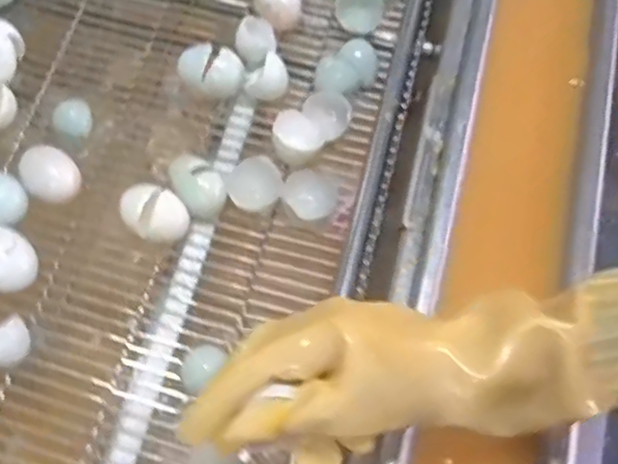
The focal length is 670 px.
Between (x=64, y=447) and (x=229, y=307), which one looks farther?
(x=229, y=307)

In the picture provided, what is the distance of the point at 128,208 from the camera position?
1.796 ft

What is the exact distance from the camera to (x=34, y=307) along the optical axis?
0.54m

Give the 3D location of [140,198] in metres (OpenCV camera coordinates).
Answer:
(-0.141, -0.027, 0.548)

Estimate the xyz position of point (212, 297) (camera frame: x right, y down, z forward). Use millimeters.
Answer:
(-83, 56, 562)

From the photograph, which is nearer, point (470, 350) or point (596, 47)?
point (470, 350)

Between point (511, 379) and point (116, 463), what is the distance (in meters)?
0.32

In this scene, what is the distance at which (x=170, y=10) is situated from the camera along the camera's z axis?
68.8 centimetres

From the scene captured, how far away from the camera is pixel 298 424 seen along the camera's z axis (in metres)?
0.35

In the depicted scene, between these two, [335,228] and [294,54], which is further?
[294,54]

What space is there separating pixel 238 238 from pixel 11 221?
0.633 ft

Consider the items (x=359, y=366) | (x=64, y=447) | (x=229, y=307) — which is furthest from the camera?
(x=229, y=307)

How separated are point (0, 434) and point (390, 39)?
20.06 inches

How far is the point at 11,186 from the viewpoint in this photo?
0.55m

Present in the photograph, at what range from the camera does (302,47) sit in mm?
685

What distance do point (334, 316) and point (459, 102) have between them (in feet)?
0.94

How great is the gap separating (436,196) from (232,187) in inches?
6.56

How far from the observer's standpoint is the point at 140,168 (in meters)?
0.84

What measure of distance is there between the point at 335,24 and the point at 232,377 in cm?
43.4

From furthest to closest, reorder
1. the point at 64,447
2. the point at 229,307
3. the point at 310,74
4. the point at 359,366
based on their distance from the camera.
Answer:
1. the point at 310,74
2. the point at 229,307
3. the point at 64,447
4. the point at 359,366

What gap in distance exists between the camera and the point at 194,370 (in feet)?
1.71

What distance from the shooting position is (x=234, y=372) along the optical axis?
1.181ft

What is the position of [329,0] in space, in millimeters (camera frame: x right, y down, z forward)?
(17, -227, 684)
